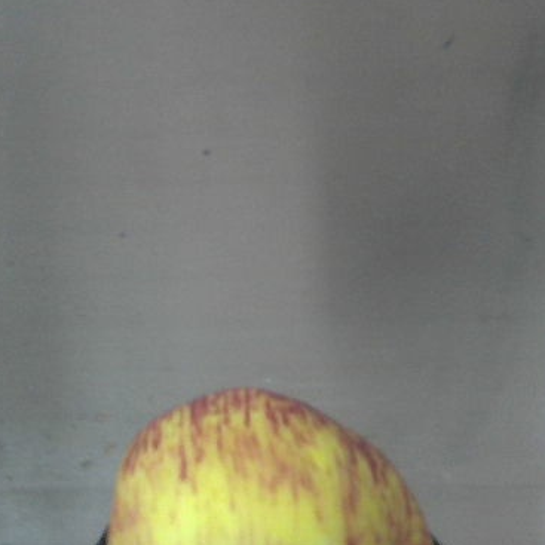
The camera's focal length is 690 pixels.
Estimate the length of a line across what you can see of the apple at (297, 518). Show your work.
Physical size ≈ 5.4 cm
Edge pixels: (112, 518), (422, 518)
Size in pixels = 422 - 112 = 310 px
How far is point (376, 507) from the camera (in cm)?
11.0
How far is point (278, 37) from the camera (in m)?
0.277
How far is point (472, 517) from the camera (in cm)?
29.5
